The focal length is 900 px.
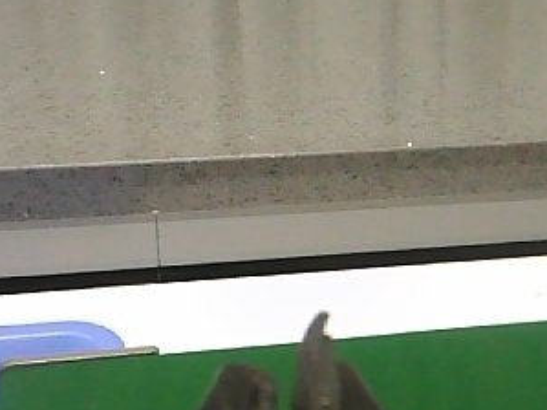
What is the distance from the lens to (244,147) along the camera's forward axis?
0.609 meters

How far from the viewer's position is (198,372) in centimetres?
43.1

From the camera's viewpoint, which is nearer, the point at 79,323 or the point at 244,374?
the point at 244,374

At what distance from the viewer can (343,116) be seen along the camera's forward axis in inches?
25.86

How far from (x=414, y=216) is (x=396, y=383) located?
0.225 m

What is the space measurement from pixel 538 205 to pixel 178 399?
33.6 centimetres

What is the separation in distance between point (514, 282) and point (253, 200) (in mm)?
192

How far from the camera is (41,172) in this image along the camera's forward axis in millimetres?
583

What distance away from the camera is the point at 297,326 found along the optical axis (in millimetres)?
582

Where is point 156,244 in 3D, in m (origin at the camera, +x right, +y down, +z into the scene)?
(-0.081, 0.027, 0.622)

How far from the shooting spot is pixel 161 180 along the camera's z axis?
596 millimetres

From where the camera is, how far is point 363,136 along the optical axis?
62.3 centimetres

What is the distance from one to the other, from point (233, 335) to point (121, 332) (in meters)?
0.071

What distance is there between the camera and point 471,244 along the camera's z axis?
647 millimetres

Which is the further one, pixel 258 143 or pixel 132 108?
pixel 132 108

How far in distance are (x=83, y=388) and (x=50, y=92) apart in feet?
1.113

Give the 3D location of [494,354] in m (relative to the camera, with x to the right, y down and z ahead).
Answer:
(0.109, 0.073, 0.440)

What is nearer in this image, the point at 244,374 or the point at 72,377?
the point at 244,374

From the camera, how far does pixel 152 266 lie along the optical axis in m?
0.632

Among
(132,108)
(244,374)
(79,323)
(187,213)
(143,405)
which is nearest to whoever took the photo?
(244,374)

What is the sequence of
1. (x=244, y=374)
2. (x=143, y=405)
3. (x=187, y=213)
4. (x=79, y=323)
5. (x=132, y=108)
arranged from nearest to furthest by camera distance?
1. (x=244, y=374)
2. (x=143, y=405)
3. (x=79, y=323)
4. (x=187, y=213)
5. (x=132, y=108)

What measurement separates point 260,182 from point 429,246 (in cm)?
13.4

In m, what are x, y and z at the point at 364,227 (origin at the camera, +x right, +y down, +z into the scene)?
(0.064, 0.016, 0.630)
